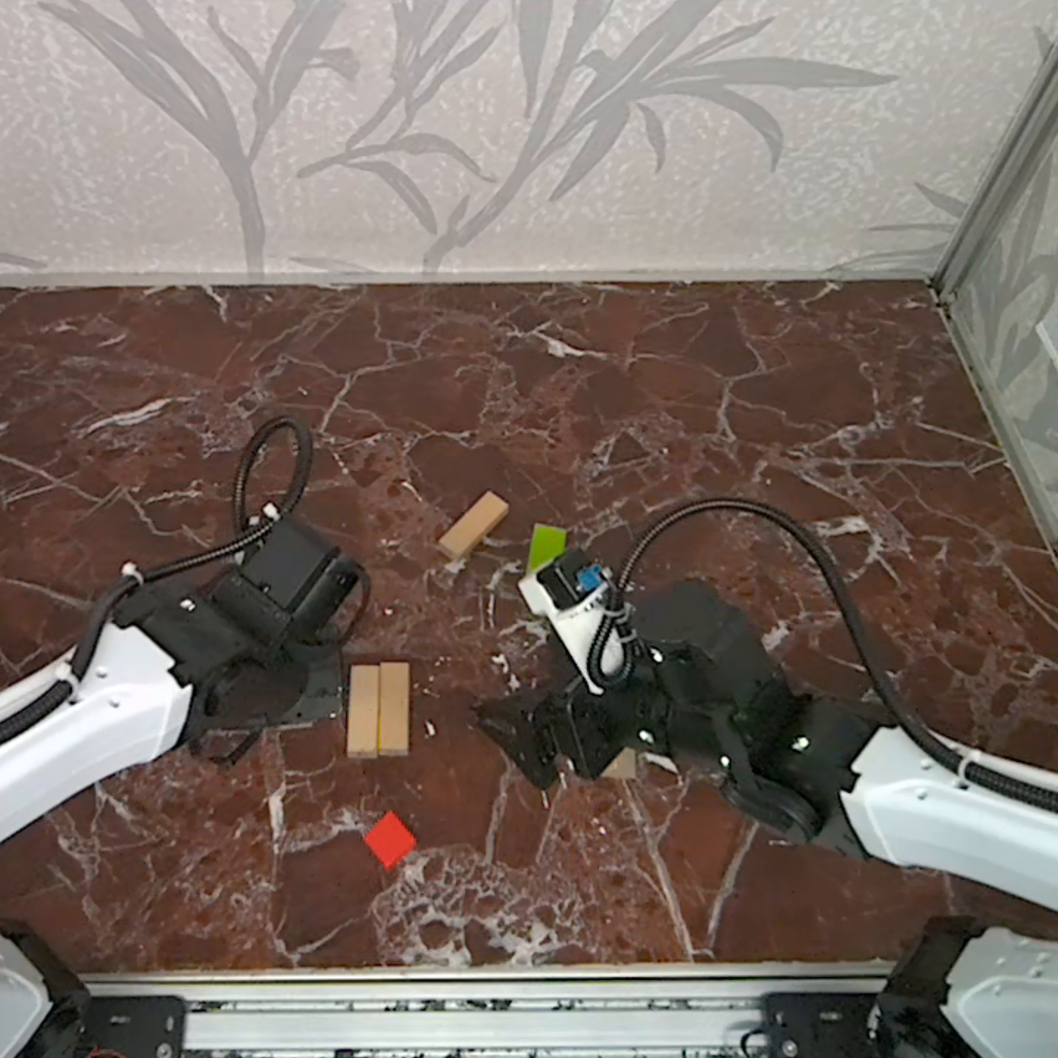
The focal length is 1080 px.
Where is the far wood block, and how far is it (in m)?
(477, 517), 1.033 m
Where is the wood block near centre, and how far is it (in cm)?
(393, 684), 92.3 cm
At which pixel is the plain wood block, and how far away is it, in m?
(362, 687), 0.917 m
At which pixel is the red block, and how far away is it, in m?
(390, 839), 0.844 m
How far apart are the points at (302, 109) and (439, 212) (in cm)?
20.2
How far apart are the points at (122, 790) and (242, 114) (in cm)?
65.6
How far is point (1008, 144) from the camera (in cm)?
112.9
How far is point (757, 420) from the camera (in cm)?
112.1
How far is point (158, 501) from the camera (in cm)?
105.6
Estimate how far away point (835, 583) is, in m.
0.677
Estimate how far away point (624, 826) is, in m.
0.858
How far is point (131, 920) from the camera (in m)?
0.814
